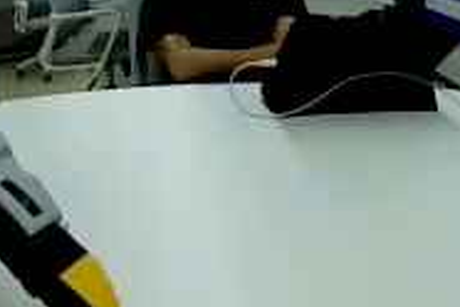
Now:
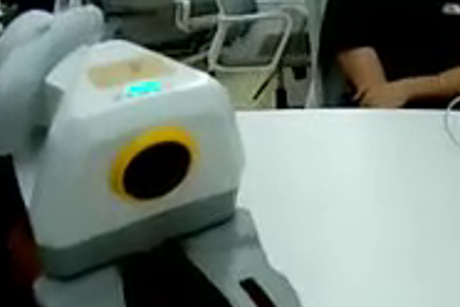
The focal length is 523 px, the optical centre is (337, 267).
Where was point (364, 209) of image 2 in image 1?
[144, 169]
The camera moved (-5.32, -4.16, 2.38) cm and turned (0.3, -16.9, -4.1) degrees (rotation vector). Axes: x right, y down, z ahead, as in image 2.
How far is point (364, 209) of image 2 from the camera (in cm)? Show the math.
Same point in image 1: (144, 169)
Lens distortion: too large to triangulate
Depth ≈ 43.3 cm
